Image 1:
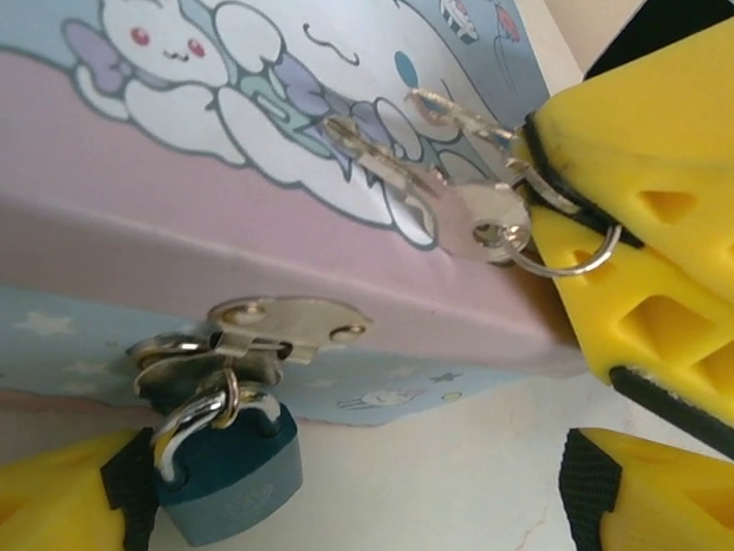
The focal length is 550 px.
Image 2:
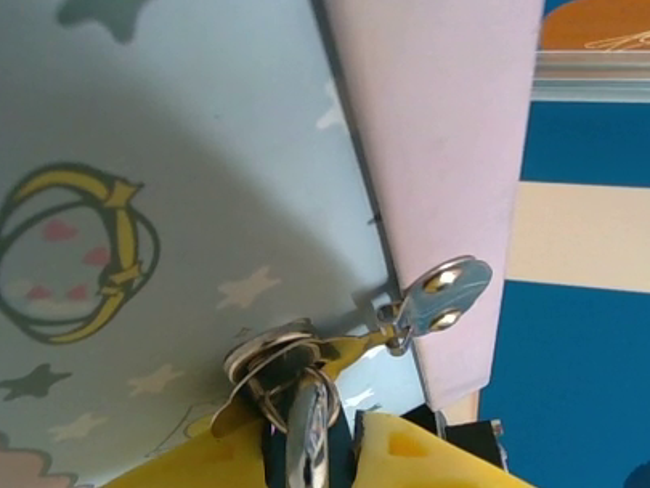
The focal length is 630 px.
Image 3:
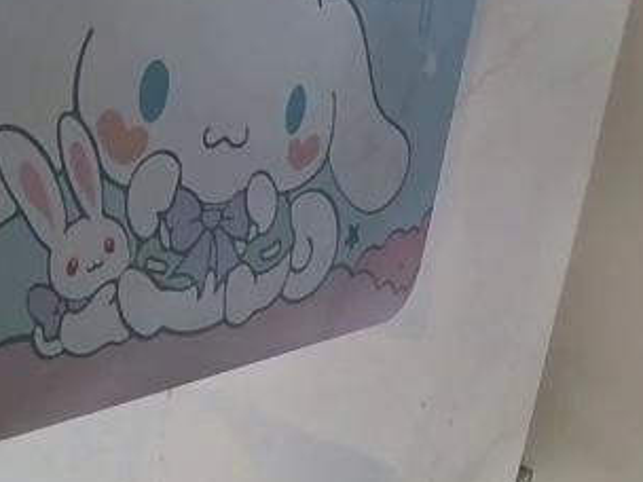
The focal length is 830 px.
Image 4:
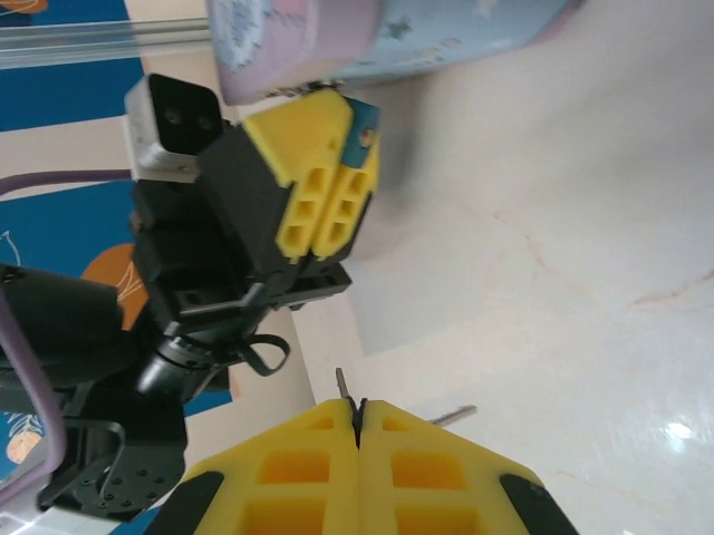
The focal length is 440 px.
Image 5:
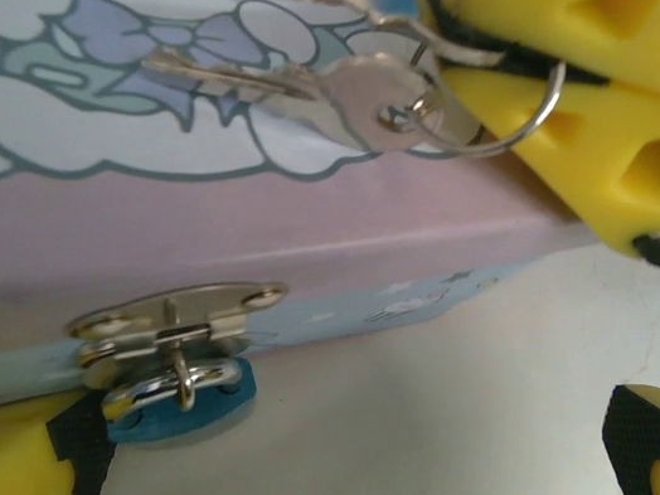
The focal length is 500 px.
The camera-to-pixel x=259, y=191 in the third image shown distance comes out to 13.7 centimeters.
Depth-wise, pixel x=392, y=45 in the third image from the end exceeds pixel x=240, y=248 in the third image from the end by 2.6 centimeters.
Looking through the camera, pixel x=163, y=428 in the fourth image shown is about 25.4 centimeters away.
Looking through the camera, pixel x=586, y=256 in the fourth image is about 13.9 centimeters away.
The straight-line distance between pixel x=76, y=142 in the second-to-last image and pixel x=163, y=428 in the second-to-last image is 64.2 centimeters.
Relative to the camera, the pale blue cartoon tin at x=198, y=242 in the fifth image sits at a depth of 4.6 centimeters.
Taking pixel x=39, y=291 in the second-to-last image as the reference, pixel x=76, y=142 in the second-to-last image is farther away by 50.5 centimeters.
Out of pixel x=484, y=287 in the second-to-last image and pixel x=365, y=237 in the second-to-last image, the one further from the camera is pixel x=365, y=237 in the second-to-last image.
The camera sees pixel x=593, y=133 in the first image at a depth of 6.8 centimeters.
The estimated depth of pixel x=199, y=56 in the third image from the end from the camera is 11.6 centimeters.
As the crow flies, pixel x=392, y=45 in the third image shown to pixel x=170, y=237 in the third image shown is 6.6 centimeters.
